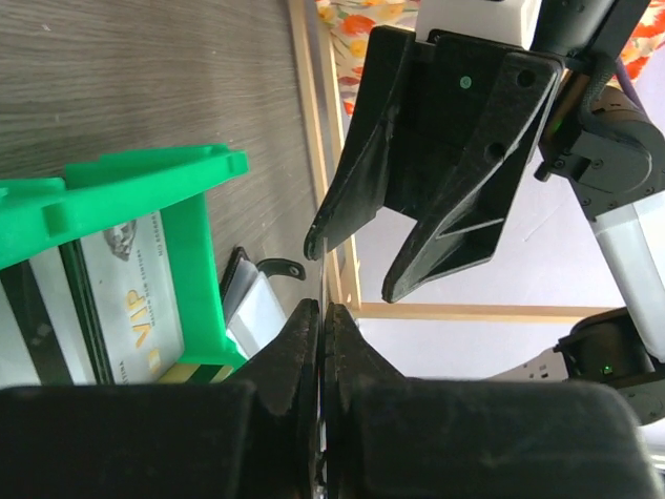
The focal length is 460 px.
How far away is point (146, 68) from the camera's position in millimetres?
250

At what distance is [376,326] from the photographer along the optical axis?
0.914 metres

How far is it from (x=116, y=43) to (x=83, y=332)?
14.5 centimetres

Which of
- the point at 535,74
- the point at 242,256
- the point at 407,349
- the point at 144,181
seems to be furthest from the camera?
the point at 407,349

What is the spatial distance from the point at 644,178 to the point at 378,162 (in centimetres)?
17.2

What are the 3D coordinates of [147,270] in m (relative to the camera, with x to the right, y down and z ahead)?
(-0.087, 0.010, 0.212)

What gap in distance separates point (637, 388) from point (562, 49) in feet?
0.999

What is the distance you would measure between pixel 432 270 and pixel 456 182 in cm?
4.6

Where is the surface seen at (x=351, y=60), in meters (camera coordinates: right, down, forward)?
(0.021, -0.208, 0.501)

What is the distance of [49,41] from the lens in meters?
0.186

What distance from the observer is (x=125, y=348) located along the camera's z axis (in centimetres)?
19.7

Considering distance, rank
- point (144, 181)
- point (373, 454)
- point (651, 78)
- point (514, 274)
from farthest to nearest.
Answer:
1. point (514, 274)
2. point (651, 78)
3. point (144, 181)
4. point (373, 454)

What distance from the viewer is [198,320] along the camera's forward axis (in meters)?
0.239

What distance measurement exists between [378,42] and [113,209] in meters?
0.164

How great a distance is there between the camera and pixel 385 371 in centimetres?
8.7

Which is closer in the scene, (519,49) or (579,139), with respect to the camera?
(519,49)

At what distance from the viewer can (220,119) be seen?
13.20 inches

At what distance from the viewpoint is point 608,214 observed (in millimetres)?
314

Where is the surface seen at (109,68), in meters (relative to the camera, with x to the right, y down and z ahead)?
(-0.110, -0.089, 0.222)

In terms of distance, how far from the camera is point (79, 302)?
0.568ft

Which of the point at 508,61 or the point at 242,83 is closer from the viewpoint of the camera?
the point at 508,61

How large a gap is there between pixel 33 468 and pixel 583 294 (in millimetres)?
903

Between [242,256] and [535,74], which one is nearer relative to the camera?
[535,74]
